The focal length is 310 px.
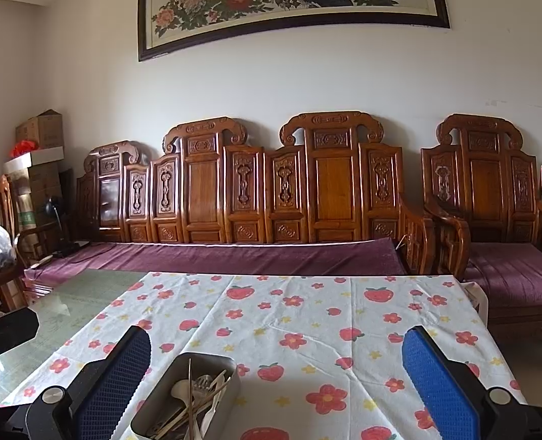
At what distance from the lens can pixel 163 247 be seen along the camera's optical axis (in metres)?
1.656

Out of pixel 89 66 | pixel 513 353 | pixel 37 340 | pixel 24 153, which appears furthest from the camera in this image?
pixel 89 66

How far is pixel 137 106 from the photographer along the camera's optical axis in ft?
5.781

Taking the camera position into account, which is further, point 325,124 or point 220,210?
point 220,210

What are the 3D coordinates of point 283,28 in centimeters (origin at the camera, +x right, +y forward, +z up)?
(6.4, 143.8, 103.1)

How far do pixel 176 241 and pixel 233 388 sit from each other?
1.372 metres

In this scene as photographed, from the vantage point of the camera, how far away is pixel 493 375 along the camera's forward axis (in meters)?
0.416

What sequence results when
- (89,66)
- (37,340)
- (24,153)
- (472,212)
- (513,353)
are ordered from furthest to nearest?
(89,66) → (24,153) → (472,212) → (513,353) → (37,340)

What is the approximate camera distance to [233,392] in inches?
18.11

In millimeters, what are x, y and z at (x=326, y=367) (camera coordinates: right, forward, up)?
(106, 536, -277)

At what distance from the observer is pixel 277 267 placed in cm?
125.6

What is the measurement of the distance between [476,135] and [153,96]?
72.32 inches

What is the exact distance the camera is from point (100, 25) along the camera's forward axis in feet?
5.497

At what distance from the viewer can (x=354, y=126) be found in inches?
57.60

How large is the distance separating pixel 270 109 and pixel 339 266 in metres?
0.903

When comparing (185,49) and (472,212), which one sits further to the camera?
(185,49)

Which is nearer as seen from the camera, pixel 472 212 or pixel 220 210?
pixel 472 212

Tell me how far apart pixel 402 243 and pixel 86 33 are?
251.9 centimetres

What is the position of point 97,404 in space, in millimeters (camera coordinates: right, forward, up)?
(-54, 72, -55)

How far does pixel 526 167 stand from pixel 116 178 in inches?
96.02

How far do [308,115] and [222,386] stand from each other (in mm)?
1352

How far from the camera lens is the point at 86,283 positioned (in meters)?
0.990

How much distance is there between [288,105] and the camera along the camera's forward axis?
1.561 metres
